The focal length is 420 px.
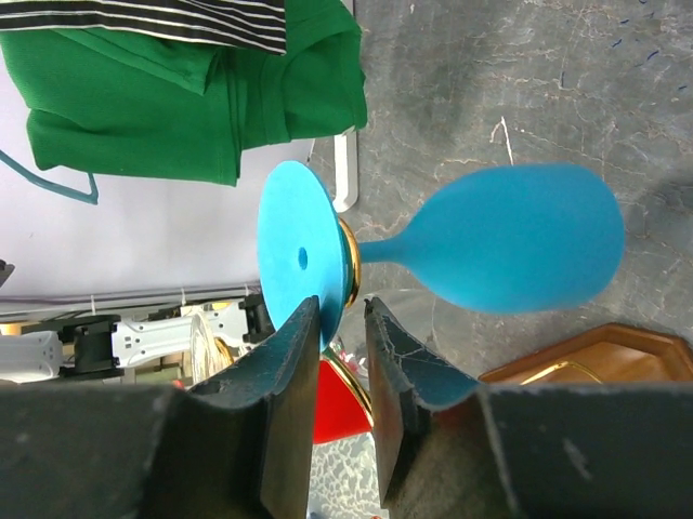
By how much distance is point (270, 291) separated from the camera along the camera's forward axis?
184 mm

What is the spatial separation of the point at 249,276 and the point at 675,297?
0.836 meters

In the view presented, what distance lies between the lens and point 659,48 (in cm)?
27.4

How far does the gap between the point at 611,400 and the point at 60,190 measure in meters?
0.461

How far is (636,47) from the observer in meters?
0.286

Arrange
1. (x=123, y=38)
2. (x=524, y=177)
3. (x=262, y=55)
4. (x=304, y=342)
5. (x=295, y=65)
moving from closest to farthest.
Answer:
(x=304, y=342) → (x=524, y=177) → (x=123, y=38) → (x=262, y=55) → (x=295, y=65)

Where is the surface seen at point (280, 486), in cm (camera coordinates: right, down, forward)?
(-1.1, 3.7, 6.8)

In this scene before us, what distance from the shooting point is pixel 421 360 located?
90 millimetres

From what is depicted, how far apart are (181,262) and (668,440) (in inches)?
36.44

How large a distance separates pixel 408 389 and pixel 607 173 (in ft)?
1.013

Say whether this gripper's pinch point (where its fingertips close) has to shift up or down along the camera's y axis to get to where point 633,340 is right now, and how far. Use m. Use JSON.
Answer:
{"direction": "down", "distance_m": 0.038}

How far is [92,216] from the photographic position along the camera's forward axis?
73.5 cm

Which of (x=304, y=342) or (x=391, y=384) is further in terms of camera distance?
(x=304, y=342)

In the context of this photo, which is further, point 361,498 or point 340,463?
point 340,463

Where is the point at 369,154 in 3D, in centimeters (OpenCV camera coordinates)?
(3.2, -14.6, 57.8)

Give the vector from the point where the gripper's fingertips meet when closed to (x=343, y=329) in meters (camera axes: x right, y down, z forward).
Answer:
(-0.002, 0.090, 0.512)

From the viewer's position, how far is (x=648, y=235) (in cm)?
28.6

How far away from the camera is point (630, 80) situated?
0.952ft

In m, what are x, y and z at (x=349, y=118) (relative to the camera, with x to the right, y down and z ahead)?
(0.003, -0.160, 0.474)

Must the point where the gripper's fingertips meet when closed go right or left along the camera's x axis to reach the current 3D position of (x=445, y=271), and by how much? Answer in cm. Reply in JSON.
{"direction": "right", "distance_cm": 4.3}

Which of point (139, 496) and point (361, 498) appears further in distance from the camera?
point (361, 498)

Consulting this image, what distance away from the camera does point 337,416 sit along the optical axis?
369 millimetres

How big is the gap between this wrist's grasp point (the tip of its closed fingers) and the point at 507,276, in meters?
0.074

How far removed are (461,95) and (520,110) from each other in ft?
0.255

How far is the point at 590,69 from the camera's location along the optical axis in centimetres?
31.4

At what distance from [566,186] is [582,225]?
2.0 cm

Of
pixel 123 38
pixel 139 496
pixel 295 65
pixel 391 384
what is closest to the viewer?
pixel 139 496
